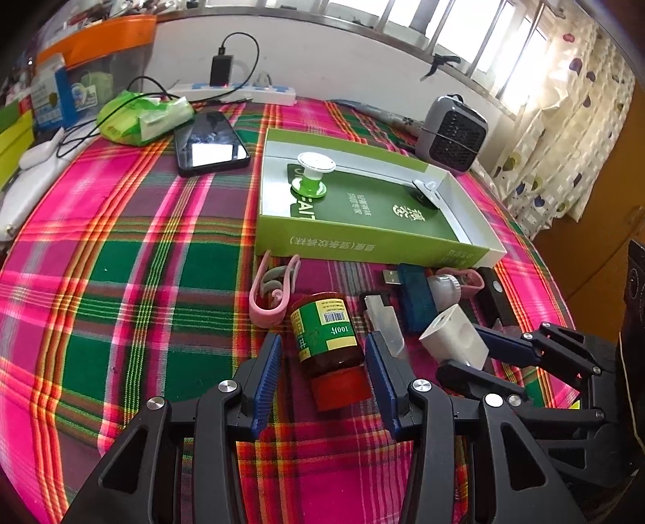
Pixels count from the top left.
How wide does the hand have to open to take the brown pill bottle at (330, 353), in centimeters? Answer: 2.9 cm
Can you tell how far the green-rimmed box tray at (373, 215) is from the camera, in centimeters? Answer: 22.3 cm
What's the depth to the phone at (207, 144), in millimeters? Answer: 222 mm
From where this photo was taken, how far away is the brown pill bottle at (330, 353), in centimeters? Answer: 10.8 cm
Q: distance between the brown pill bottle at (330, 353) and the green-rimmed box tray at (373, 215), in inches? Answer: 6.0 in
